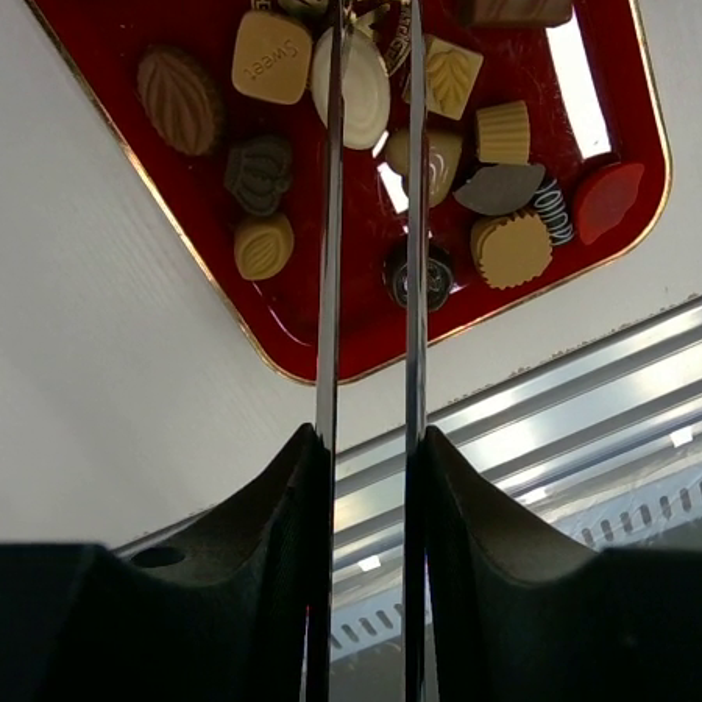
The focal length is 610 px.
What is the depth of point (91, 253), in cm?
23.3
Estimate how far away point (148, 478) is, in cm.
28.5
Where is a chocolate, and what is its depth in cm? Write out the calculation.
Position in the image: (258, 175)
Endpoints: (258, 138), (258, 216)
Size in the image = 216 - 138 = 78 px
Physical size: about 2.6 cm
Distance = focal length * physical size / size in the image = 610 * 2.6 / 78 = 20.3 cm
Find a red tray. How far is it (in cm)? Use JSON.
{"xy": [102, 30], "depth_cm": 19.5}
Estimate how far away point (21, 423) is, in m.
0.264
